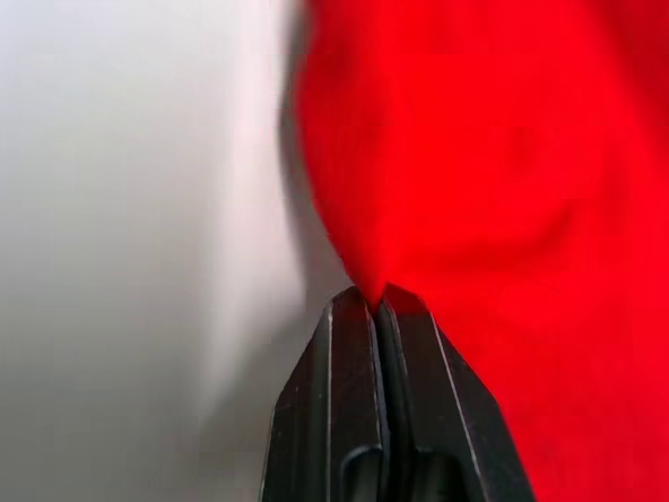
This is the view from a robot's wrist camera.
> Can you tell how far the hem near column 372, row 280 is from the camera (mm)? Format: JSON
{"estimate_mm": 83}
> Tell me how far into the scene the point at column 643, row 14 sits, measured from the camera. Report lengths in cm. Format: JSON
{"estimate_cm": 13.9}
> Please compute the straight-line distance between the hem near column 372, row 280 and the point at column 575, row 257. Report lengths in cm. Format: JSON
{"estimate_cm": 6.5}
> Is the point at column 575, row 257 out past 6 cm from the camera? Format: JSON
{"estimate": true}
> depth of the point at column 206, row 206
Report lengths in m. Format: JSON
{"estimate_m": 0.093}
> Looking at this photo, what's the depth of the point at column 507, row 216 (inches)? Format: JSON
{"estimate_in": 4.4}
